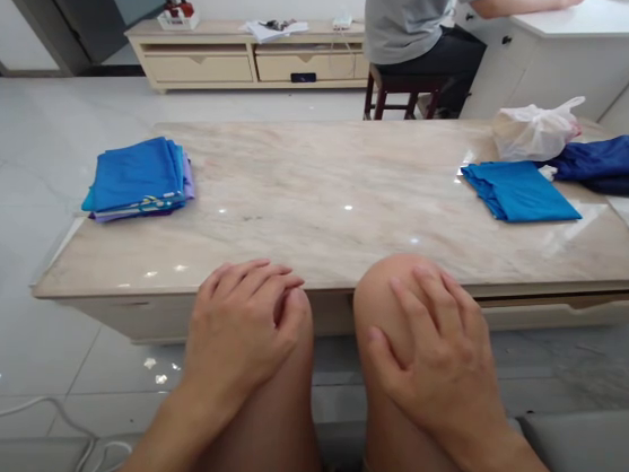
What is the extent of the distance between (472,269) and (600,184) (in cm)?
45.3

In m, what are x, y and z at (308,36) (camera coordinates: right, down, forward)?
(-0.034, -1.457, 1.777)

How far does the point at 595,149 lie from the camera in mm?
787

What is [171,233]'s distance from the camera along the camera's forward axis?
700mm

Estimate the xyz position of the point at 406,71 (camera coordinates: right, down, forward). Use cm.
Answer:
(34.6, -82.0, 122.3)

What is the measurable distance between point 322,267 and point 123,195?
0.434 m

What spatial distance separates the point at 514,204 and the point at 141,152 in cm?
80.6

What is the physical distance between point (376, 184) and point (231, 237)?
1.174 ft

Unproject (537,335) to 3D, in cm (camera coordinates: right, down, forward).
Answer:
(63.1, 36.7, 101.6)

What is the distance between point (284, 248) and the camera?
65.7cm

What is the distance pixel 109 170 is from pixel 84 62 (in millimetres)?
2606

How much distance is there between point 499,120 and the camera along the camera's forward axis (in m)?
0.781

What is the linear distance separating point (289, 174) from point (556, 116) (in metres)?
0.629

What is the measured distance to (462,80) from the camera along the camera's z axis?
1.313 meters

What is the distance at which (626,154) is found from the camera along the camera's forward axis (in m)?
0.757

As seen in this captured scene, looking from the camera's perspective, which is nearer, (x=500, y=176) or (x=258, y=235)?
(x=258, y=235)

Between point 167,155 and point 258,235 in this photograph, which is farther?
point 167,155

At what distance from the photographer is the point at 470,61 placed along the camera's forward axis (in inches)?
48.23

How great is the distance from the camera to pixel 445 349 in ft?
1.012

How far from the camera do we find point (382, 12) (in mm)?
1053
